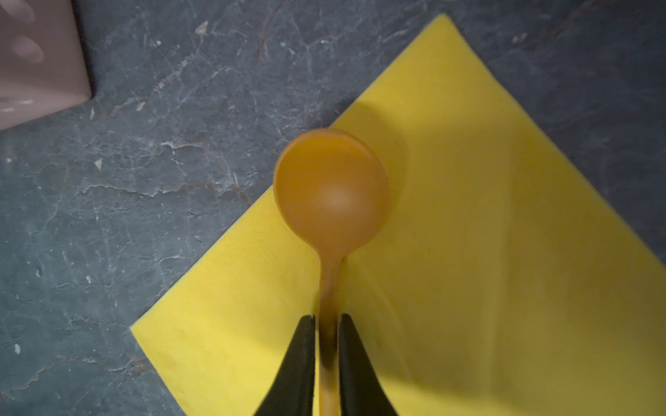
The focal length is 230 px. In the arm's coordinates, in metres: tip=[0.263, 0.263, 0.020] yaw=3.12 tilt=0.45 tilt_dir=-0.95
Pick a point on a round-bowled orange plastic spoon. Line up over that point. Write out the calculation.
Round-bowled orange plastic spoon: at (331, 194)
Going straight down, the gripper lands at: (324, 332)
Error right in the picture ≈ 0.005 m
Error up in the picture ≈ 0.053 m
Picture right, in the arm's axes = (cos(yaw), sin(yaw)) = (cos(3.12), sin(3.12)) = (-1.000, 0.022)
Picture up, in the arm's axes = (-sin(yaw), cos(yaw)) = (-0.022, -1.000)
Move = error right × picture right + error up × picture up = 0.005 × (-1.000, 0.022) + 0.053 × (-0.022, -1.000) = (-0.006, -0.053) m
Goal = tip + move = (0.263, 0.263) + (-0.006, -0.053) = (0.257, 0.210) m
Distance to move = √((-0.006)² + (-0.053)²) = 0.053 m
Lined up before the move (within 0.02 m)? 0.053 ≥ 0.02, so no
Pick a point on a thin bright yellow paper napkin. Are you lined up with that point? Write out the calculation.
Thin bright yellow paper napkin: at (486, 216)
Going straight down, the gripper lands at: (324, 332)
Error right in the picture ≈ 0.057 m
Error up in the picture ≈ 0.046 m
Picture right, in the arm's axes = (cos(yaw), sin(yaw)) = (cos(3.12), sin(3.12)) = (-1.000, 0.022)
Picture up, in the arm's axes = (-sin(yaw), cos(yaw)) = (-0.022, -1.000)
Move = error right × picture right + error up × picture up = 0.057 × (-1.000, 0.022) + 0.046 × (-0.022, -1.000) = (-0.058, -0.045) m
Goal = tip + move = (0.263, 0.263) + (-0.058, -0.045) = (0.205, 0.218) m
Distance to move = √((-0.058)² + (-0.045)²) = 0.073 m
Lined up (within 0.02 m)? 0.073 ≥ 0.02, so no
